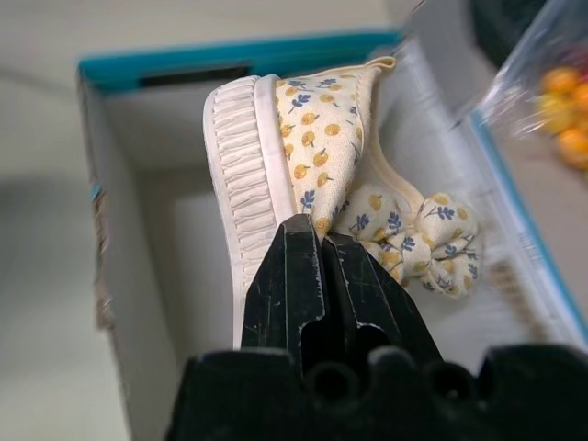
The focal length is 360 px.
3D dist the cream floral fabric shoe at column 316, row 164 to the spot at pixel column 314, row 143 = 0.8 cm
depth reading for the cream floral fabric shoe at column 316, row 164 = 11.7 cm
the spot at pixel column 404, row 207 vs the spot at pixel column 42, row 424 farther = the spot at pixel column 42, row 424
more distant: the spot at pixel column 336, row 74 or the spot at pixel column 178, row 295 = the spot at pixel column 178, row 295
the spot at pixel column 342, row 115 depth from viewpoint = 12.2 cm
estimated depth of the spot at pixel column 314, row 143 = 12.0 cm
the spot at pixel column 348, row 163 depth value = 11.3 cm
